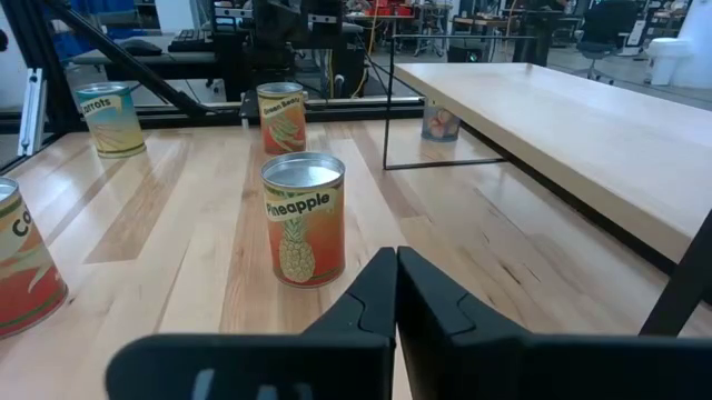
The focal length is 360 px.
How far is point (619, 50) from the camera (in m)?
3.662
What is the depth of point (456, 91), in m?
0.334
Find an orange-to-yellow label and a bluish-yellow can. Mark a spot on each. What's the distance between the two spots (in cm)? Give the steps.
Orange-to-yellow label: pixel (283, 122), depth ≈ 54.3 cm
Bluish-yellow can: pixel (105, 98), depth ≈ 52.1 cm
Difference in the image plane ≈ 25.9 cm
Depth difference = 54.3 - 52.1 = 2.2 cm
Total distance = √(difference in the image plane² + depth difference²) = √(25.9² + 2.2²) = 26.0 cm
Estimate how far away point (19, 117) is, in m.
0.670
